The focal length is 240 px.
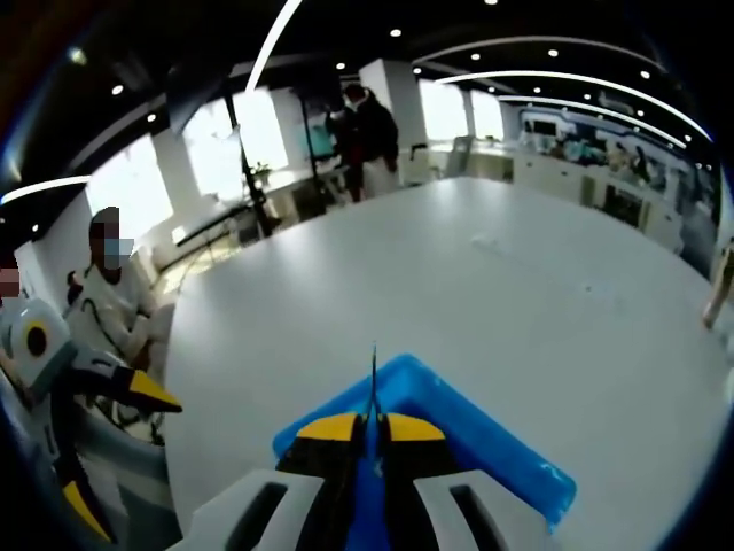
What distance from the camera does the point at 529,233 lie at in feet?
1.44

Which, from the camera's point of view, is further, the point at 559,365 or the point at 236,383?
the point at 236,383

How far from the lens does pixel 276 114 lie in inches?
116.09

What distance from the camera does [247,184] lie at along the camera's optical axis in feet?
2.31

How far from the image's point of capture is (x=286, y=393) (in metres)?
0.23

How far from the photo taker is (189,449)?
0.17 metres

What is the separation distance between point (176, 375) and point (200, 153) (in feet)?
13.19

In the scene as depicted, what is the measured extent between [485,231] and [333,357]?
1.356ft

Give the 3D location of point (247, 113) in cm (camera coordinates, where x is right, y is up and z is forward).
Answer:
(-194.8, 290.3, 268.7)

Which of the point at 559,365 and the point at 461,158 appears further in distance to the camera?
the point at 461,158

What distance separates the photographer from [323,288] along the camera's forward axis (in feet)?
1.26

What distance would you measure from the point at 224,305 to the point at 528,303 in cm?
49.9

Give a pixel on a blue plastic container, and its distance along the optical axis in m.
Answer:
[470, 441], 0.150 m

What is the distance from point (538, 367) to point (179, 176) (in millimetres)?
4364

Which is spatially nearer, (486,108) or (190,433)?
(190,433)

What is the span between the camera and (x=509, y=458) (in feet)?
0.38

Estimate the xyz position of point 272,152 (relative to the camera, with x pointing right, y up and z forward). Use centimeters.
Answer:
(-159.6, 235.4, 326.0)

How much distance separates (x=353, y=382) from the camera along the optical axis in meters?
0.23
